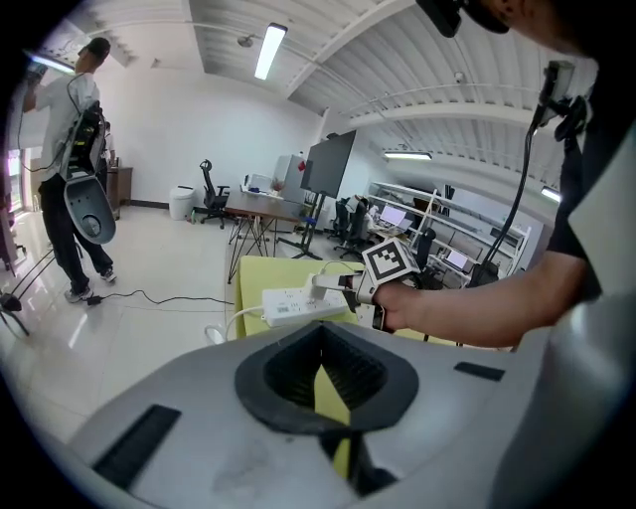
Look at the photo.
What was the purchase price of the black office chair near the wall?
The photo cannot show its price.
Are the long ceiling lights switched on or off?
They are switched on.
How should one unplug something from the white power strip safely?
Grip the plug body with dry hands, not the cord.
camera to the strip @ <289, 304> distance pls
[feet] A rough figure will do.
1
